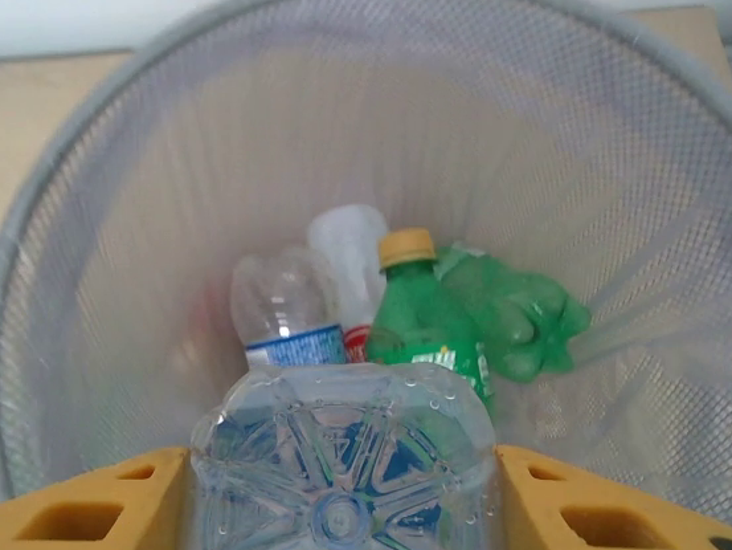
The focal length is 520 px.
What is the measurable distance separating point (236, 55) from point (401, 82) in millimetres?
74

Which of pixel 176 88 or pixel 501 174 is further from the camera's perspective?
pixel 501 174

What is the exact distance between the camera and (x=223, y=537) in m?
0.08

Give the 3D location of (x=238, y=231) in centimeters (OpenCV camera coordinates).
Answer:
(-6.5, -2.2, 26.3)

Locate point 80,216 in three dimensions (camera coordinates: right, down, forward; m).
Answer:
(-0.106, -0.022, 0.188)

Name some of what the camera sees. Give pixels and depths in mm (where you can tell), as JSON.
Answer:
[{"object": "clear bottle", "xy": [344, 422]}, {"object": "bin", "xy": [20, 236], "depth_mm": 166}]

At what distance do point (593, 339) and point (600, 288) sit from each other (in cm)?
2.7

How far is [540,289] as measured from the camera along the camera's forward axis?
28.3cm

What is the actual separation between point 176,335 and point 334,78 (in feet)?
0.46

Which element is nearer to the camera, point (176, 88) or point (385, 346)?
point (176, 88)

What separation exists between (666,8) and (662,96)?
0.46 m

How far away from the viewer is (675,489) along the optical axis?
7.81 inches

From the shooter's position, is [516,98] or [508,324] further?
[508,324]

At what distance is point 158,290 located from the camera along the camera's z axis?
234mm

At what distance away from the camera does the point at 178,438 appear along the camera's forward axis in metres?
0.24

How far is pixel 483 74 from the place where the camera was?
0.23m

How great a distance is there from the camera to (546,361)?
28.4 cm

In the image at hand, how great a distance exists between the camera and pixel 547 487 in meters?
0.08
